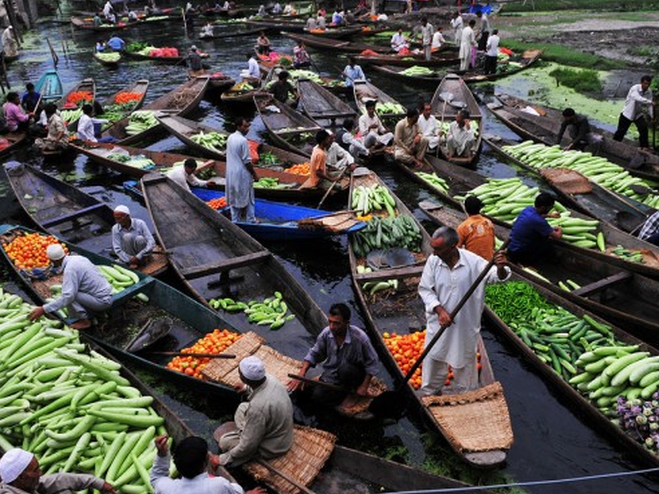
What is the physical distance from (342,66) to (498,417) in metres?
26.1

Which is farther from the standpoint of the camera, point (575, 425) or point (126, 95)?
point (126, 95)

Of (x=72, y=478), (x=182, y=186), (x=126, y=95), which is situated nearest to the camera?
(x=72, y=478)

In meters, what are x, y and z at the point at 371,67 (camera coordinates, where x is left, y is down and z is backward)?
(-2.05, -8.74, -26.47)

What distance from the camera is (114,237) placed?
31.2ft

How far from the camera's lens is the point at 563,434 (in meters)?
7.30

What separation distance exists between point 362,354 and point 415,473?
1531mm

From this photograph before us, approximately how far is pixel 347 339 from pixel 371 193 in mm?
5683

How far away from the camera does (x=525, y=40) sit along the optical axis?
3113 centimetres

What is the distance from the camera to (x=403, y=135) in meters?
14.5

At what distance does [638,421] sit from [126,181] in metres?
13.2

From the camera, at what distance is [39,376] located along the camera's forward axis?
263 inches

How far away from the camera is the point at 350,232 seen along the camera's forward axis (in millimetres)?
10156

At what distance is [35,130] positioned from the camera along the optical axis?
17.5 metres

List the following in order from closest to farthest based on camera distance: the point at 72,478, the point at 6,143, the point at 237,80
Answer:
1. the point at 72,478
2. the point at 6,143
3. the point at 237,80

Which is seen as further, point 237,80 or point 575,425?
point 237,80

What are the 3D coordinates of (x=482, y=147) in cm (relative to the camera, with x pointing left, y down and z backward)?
(-482, -312, -1714)

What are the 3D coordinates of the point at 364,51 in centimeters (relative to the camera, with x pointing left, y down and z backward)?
(-184, -1011, -2810)

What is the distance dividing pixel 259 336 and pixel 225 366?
691 millimetres

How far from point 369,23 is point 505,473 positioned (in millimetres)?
36519

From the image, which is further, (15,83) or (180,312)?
(15,83)

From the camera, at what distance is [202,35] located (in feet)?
123

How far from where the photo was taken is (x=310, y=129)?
16.4 m
